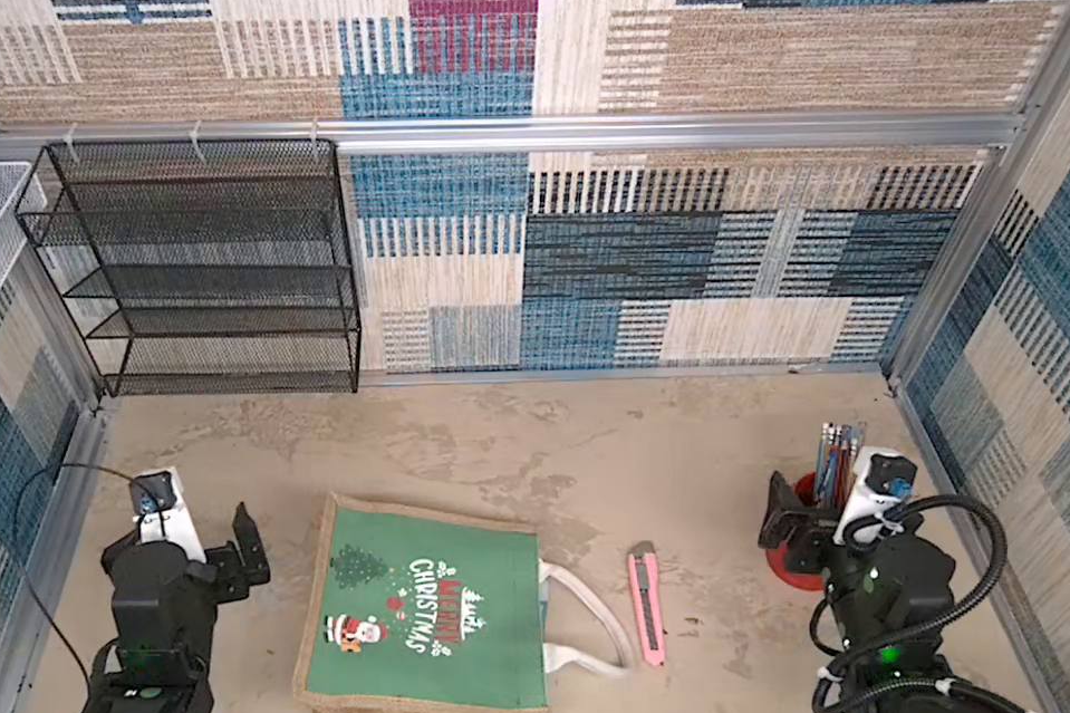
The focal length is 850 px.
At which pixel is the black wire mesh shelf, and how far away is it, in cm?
(154, 262), 113.0 cm
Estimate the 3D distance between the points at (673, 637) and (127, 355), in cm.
79.8
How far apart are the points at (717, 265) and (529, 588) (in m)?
0.532
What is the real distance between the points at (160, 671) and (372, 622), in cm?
25.3
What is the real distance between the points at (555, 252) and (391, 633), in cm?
55.2
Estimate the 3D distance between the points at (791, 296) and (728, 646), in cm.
51.9
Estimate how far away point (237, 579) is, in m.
0.779
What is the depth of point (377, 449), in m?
1.149
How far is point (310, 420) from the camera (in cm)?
117.9
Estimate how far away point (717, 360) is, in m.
1.265
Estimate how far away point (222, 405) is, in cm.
119.4
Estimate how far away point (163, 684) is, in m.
0.659
